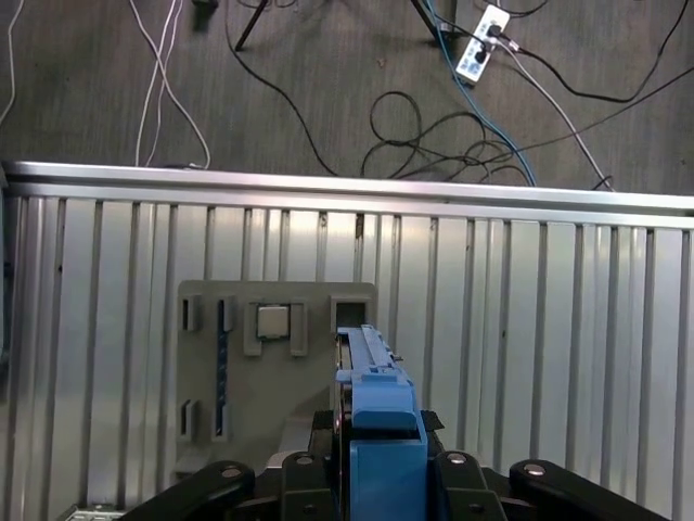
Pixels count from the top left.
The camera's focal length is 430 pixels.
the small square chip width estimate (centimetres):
3.2
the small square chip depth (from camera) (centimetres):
44.0
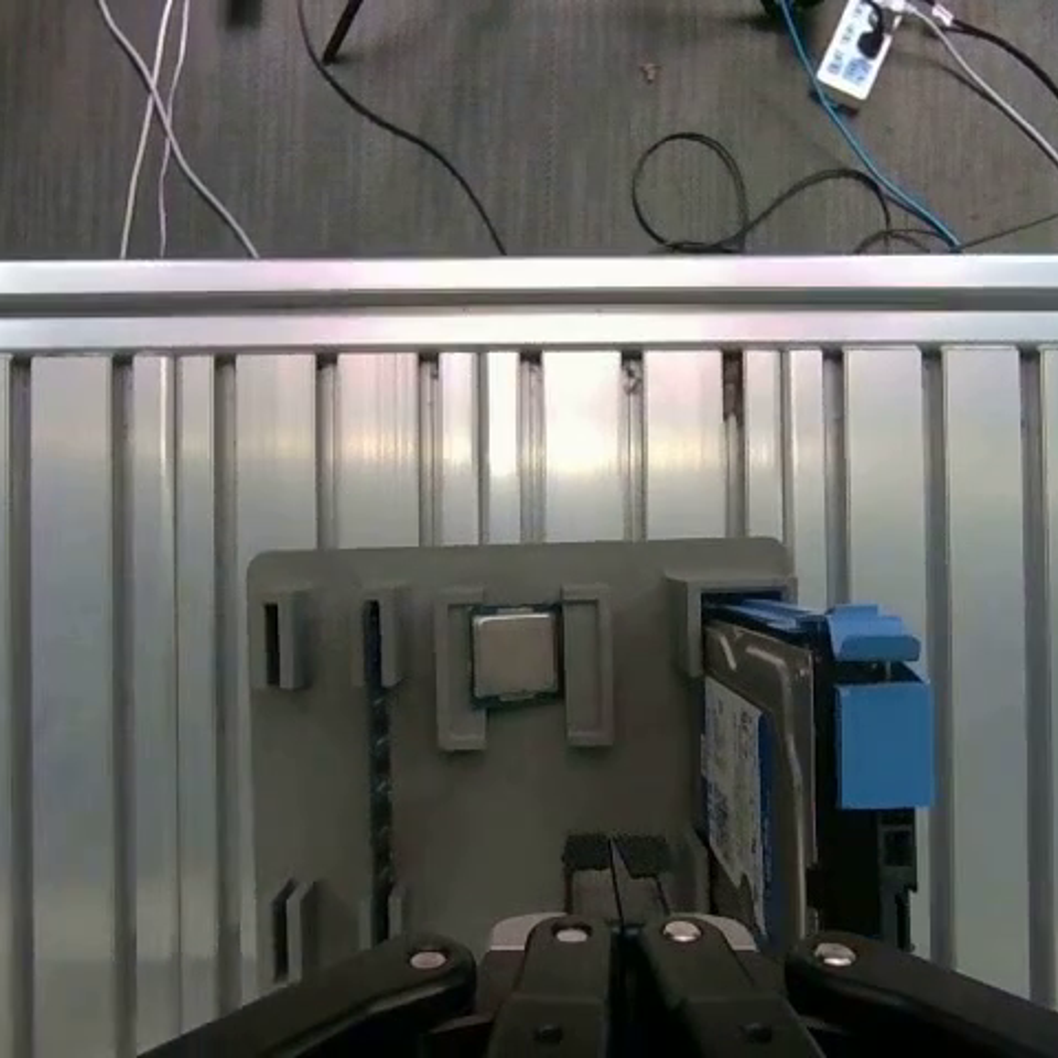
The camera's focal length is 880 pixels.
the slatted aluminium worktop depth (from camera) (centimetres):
33.9
